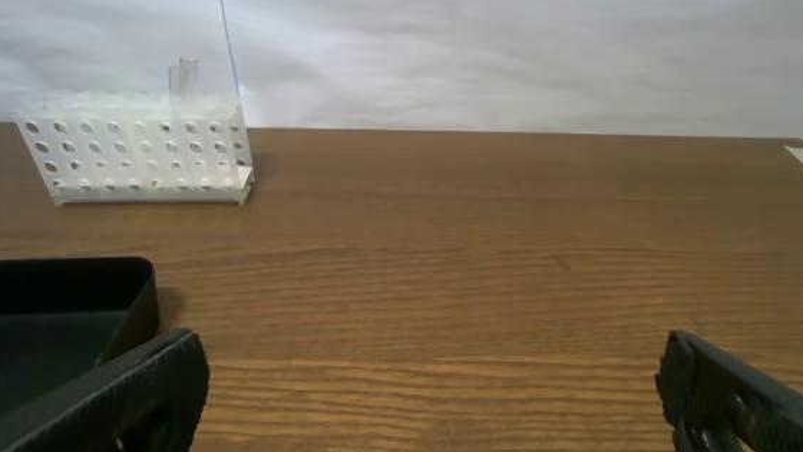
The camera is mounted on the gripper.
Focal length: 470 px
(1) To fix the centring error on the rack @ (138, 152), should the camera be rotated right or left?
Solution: left
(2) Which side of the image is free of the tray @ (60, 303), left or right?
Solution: right
